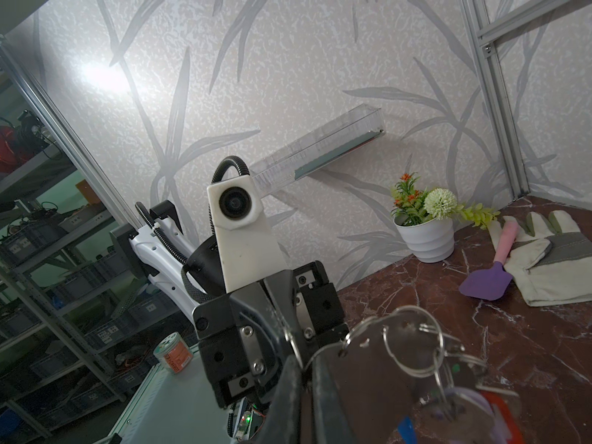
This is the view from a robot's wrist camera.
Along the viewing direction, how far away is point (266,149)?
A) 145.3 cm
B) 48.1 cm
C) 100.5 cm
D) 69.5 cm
D
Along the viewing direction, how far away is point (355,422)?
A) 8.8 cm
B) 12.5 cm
A
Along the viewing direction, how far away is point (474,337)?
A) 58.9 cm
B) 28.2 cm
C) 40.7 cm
C
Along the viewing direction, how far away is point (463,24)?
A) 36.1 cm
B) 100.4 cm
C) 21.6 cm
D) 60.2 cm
D
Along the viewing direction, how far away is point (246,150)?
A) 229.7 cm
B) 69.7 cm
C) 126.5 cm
B
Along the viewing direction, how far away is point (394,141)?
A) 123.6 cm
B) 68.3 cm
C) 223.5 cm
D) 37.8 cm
B
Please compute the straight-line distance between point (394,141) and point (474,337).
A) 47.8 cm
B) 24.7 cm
A
